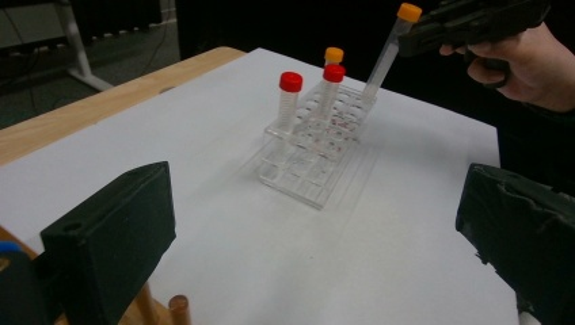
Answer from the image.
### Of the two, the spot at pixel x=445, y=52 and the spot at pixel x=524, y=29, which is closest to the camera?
The spot at pixel x=524, y=29

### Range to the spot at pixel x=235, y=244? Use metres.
0.27 metres

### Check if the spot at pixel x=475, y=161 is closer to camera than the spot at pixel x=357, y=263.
Nope

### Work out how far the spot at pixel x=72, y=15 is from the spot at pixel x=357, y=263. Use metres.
1.78 metres

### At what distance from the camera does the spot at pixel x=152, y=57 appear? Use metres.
1.98 metres

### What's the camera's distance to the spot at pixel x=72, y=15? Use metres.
1.41 metres

